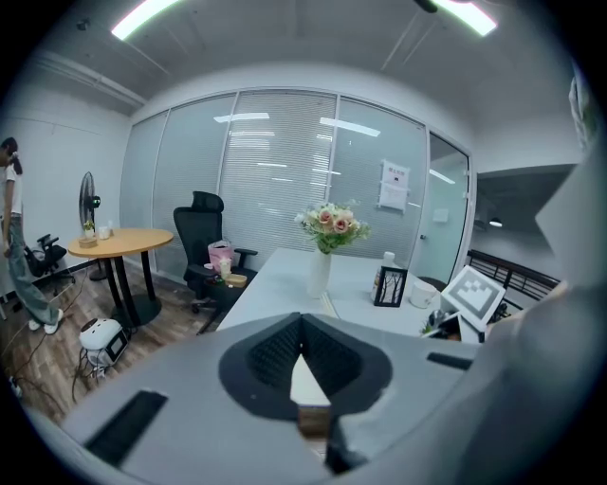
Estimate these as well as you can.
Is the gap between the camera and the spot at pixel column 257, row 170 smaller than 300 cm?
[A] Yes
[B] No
[A] Yes
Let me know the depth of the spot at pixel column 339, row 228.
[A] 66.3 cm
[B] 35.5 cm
[B] 35.5 cm
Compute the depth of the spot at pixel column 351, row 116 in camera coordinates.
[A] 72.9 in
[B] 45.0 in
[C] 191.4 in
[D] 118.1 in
[B] 45.0 in
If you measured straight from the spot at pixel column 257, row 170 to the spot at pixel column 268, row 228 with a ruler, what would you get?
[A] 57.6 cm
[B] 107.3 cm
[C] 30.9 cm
[A] 57.6 cm
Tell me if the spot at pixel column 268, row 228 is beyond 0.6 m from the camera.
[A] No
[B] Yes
[B] Yes
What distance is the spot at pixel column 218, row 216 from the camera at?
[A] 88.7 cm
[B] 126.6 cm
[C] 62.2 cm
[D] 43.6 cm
[B] 126.6 cm
